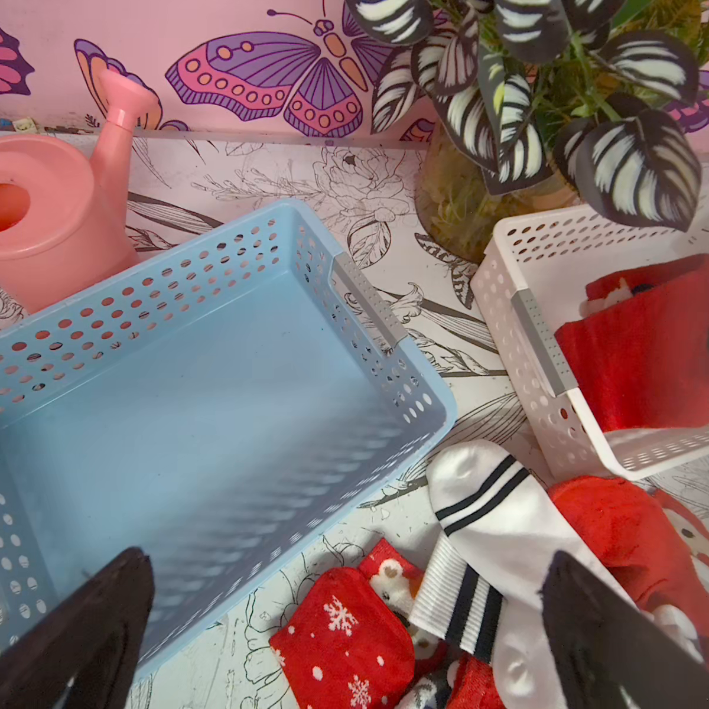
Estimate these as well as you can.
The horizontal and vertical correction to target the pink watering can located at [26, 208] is 214 millimeters left and 46 millimeters up.
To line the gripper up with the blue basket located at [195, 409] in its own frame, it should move 125 millimeters left and 104 millimeters down.
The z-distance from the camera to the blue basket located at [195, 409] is 330 millimeters.
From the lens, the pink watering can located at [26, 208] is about 265 millimeters away.
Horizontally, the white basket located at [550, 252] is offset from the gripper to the right.
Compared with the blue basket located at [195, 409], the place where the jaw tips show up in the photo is lower.
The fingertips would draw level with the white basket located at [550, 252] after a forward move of 341 millimeters.
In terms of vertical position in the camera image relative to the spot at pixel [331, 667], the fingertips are further up.
